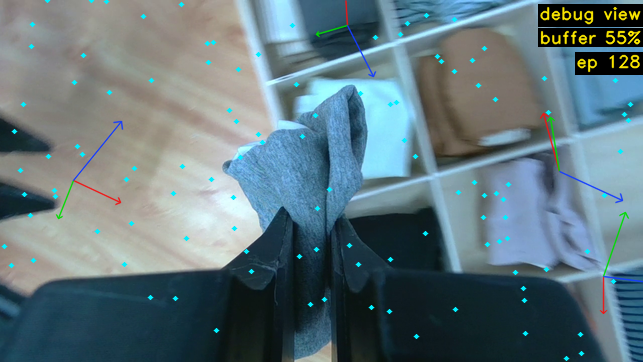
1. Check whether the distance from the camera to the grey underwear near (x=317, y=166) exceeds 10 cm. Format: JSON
{"value": true}
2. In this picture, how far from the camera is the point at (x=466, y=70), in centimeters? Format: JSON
{"value_cm": 26}
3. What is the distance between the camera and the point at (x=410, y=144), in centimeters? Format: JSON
{"value_cm": 26}
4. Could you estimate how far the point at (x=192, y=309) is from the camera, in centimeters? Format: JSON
{"value_cm": 3}
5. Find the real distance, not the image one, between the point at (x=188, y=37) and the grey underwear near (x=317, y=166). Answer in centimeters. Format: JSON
{"value_cm": 27}
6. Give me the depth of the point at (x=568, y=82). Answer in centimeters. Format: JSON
{"value_cm": 25}
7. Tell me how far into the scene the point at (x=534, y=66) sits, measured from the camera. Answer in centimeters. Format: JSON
{"value_cm": 25}
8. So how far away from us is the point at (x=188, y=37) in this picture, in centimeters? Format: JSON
{"value_cm": 32}
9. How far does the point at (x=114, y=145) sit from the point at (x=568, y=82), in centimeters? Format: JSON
{"value_cm": 42}
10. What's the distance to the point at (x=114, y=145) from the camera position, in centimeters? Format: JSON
{"value_cm": 34}
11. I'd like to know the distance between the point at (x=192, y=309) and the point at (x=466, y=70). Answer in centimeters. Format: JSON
{"value_cm": 28}
